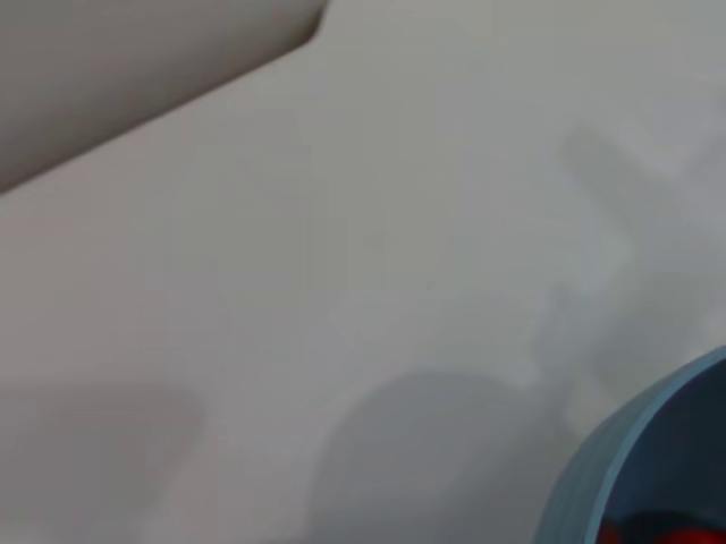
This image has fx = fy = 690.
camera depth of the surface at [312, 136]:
0.375 meters.
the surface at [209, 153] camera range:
0.351 meters.
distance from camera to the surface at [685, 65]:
0.494 meters.
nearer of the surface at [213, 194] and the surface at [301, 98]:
The surface at [213, 194].
